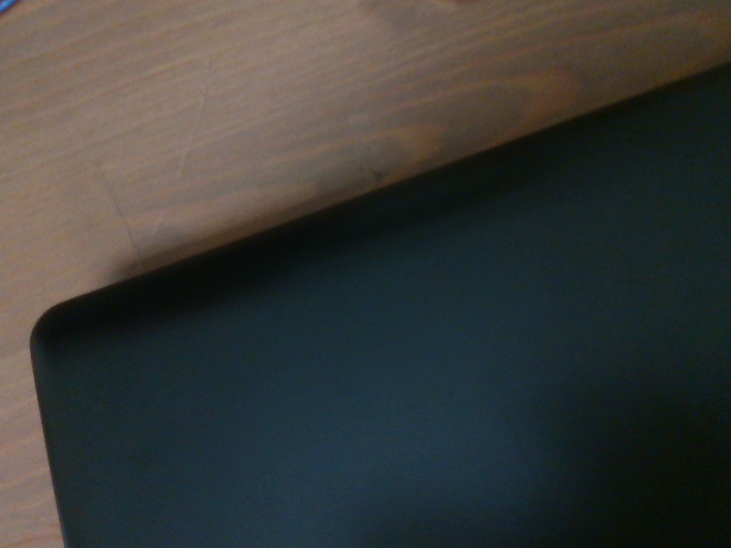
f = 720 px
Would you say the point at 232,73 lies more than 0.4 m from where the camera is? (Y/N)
N.

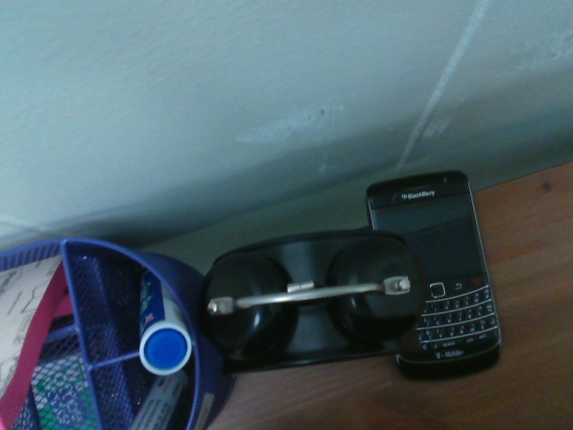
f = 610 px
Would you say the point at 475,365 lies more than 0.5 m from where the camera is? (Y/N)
N.

